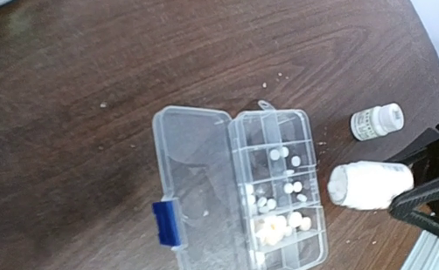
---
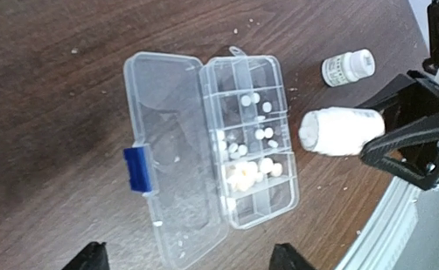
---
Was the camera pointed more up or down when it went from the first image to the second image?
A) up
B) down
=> B
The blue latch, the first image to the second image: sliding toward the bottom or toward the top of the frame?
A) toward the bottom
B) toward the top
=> B
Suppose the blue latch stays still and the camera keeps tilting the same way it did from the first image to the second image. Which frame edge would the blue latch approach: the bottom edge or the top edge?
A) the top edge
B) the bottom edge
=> A
